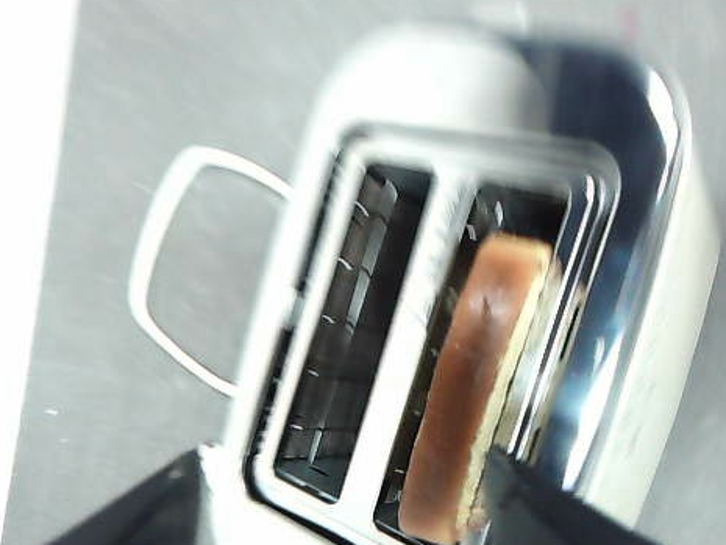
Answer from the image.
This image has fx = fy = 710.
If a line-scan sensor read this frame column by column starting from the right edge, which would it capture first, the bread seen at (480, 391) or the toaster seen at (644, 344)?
the toaster

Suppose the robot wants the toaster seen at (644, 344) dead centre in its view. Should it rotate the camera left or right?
right

